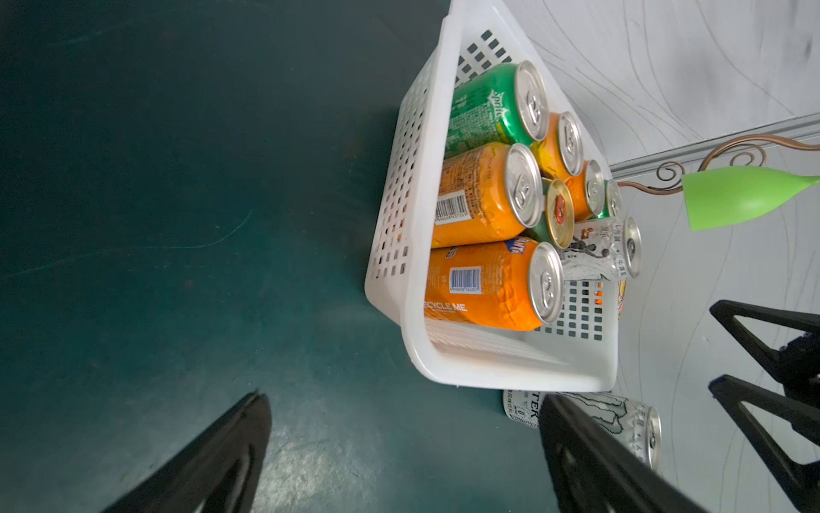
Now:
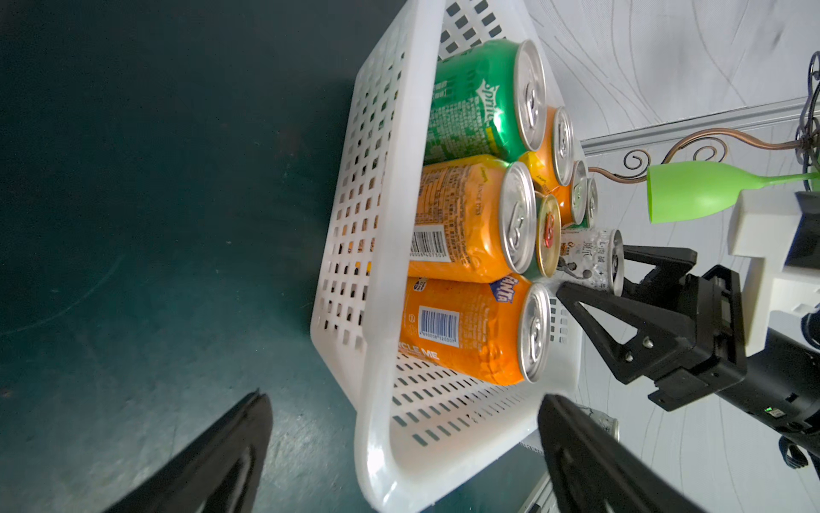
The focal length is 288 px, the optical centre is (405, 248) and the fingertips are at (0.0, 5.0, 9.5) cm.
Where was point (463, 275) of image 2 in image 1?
[482, 232]
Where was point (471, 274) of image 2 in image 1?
[488, 229]
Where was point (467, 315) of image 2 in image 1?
[487, 267]
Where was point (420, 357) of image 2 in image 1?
[452, 313]
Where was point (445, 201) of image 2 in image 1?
[465, 172]
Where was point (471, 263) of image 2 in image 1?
[486, 217]
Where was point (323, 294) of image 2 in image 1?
[375, 255]
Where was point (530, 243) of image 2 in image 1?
[538, 209]
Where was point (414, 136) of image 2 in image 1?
[438, 126]
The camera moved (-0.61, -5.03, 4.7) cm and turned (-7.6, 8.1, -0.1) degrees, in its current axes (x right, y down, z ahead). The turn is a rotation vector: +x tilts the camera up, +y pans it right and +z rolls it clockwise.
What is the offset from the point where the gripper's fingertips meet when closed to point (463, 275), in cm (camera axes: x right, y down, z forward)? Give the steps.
In image 1: (482, 232)
Lens distortion: small
Corrected for the turn = (482, 232) rotated by (7.6, -8.1, 0.1) degrees = (441, 194)
Parallax in y = 194 − 275 = -81 px
Pixels from centre = 194 − 248 = -54 px
Depth = (focal length × move down − pixels from centre × move ahead) / parallax = (288 × (-5.03) − (-54) × 4.7) / (-81) = (-1448.64 − (-253.8)) / (-81) = -1194.84 / (-81) = 14.8 cm
Right of the camera = (x − centre x) × depth / focal length = (463 − 405) × 14.8 / 288 = 3.0 cm
Down from the camera = (y − centre y) × depth / focal length = (275 − 248) × 14.8 / 288 = 1.4 cm
From the fingertips = (right, down, depth) − fingertips = (3.0, 1.4, 14.8) − (0.0, 5.0, 9.5) = (3.0, -3.6, 5.3) cm
Between the fingers? no
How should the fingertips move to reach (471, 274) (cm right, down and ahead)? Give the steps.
In image 1: (488, 229)
Lens distortion: small
Corrected for the turn = (488, 229) rotated by (7.6, -8.1, 0.1) degrees = (446, 191)
Parallax in y = 191 − 274 = -83 px
Pixels from centre = 191 − 248 = -57 px
Depth = (focal length × move down − pixels from centre × move ahead) / parallax = (288 × (-5.03) − (-57) × 4.7) / (-83) = (-1448.64 − (-267.9)) / (-83) = -1180.74 / (-83) = 14.2 cm
Right of the camera = (x − centre x) × depth / focal length = (471 − 405) × 14.2 / 288 = 3.3 cm
Down from the camera = (y − centre y) × depth / focal length = (274 − 248) × 14.2 / 288 = 1.3 cm
From the fingertips = (right, down, depth) − fingertips = (3.3, 1.3, 14.2) − (0.0, 5.0, 9.5) = (3.3, -3.7, 4.7) cm
Between the fingers? no
